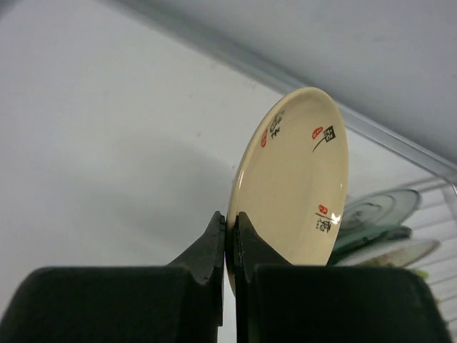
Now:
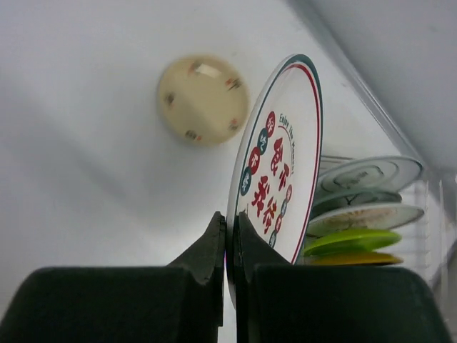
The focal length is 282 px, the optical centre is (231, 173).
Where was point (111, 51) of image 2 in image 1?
[85, 178]
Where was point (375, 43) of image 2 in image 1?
[335, 67]
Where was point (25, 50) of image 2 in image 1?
[16, 206]
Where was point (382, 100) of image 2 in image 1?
[369, 115]
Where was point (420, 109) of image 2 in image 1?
[412, 112]
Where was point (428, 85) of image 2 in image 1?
[407, 88]
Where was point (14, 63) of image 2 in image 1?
[10, 221]
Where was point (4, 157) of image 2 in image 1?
hidden
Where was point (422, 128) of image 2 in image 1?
[425, 129]
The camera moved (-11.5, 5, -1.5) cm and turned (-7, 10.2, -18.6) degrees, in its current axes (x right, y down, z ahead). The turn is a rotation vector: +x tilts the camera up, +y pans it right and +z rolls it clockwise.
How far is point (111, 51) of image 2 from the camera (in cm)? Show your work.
In image 1: (85, 178)
Lens distortion: small
Corrected for the turn = (85, 178) rotated by (7, -10.2, 18.6) degrees = (25, 80)
Disparity in x = 25 - 111 = -86 px
Pixels from centre = 25 - 231 = -206 px
Depth = (focal length * move right - pixels from centre * move ahead) / disparity = (282 * (-11.5) - (-206) * (-1.5)) / (-86) = (-3243 - 309) / (-86) = -3552 / (-86) = 41.3 cm
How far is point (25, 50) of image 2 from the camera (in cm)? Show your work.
In image 1: (16, 206)
Lens distortion: small
Corrected for the turn = (16, 206) rotated by (7, -10.2, 18.6) degrees = (-72, 82)
Disparity in x = -72 - 25 = -97 px
Pixels from centre = -72 - 231 = -303 px
Depth = (focal length * move right - pixels from centre * move ahead) / disparity = (282 * (-11.5) - (-303) * (-1.5)) / (-97) = (-3243 - 454.5) / (-97) = -3697.5 / (-97) = 38.1 cm
